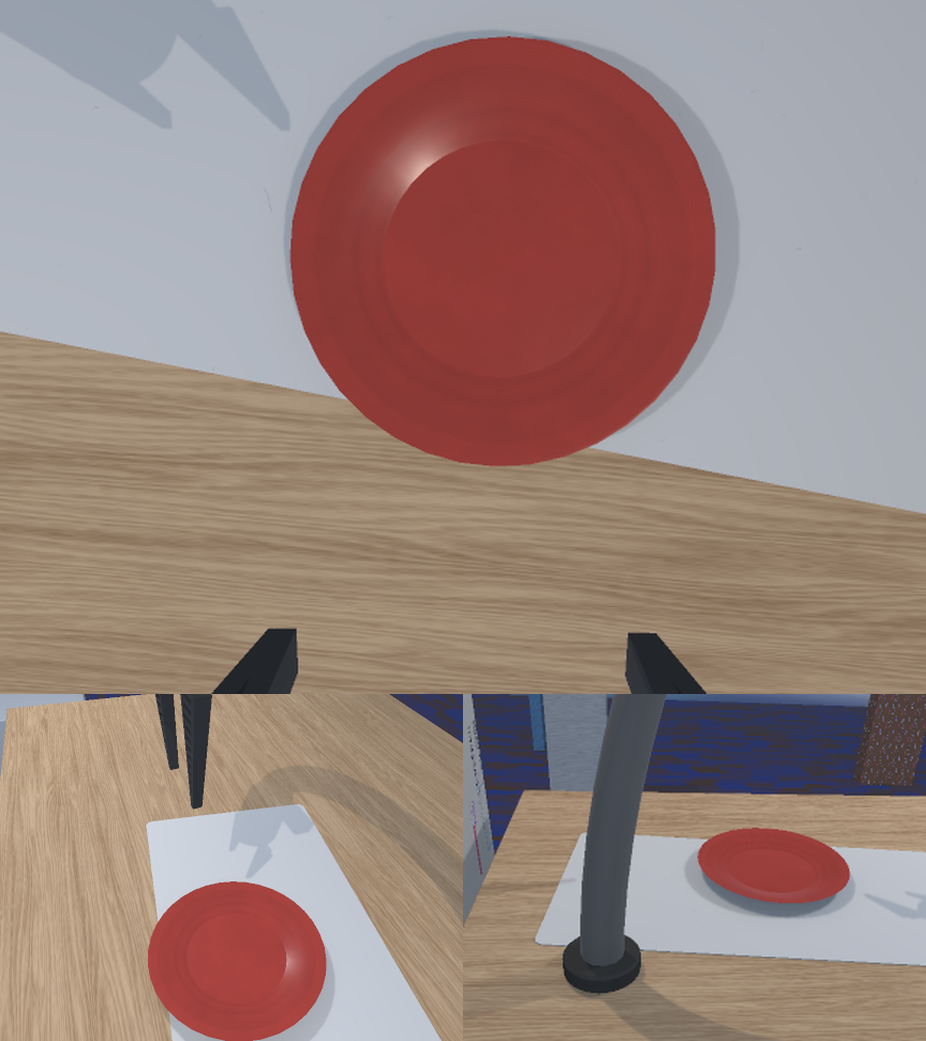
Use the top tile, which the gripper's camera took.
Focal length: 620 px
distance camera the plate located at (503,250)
Around 35.7 centimeters.

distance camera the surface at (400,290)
Around 36.1 centimeters.

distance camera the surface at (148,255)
Around 36.5 centimeters.

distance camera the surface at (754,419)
Around 37.3 centimeters.

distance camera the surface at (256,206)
Around 36.0 centimeters.

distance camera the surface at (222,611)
Around 40.2 centimeters.

